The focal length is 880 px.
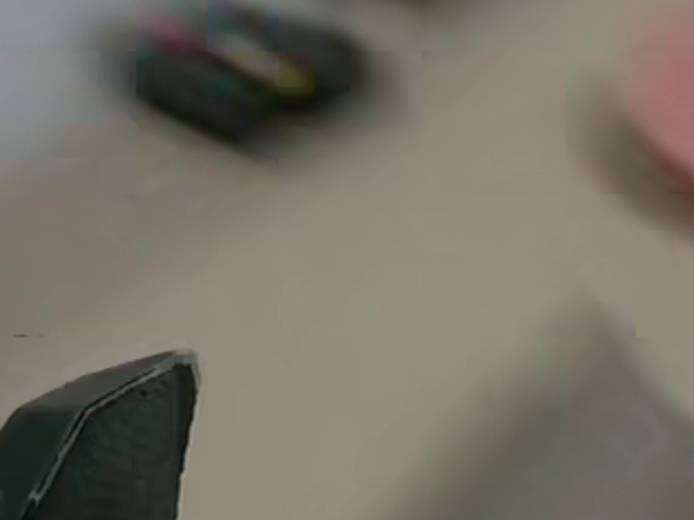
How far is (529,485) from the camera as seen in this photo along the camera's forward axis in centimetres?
25.3

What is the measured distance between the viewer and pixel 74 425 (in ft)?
0.247

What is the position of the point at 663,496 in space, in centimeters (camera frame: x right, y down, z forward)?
(8.9, 6.6, 23.7)

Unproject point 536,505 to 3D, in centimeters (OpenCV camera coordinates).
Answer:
(5.5, 7.1, 24.7)

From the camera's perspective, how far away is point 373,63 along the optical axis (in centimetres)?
52.8

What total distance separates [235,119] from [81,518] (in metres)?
0.419

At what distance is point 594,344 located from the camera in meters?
0.292

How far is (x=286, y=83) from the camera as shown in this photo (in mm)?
479

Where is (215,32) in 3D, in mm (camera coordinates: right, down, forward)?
(-76, -134, 536)

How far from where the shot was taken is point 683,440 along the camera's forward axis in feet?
0.821

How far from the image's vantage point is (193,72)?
1.669 feet

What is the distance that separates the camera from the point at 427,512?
0.256m

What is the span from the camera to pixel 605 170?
0.377m
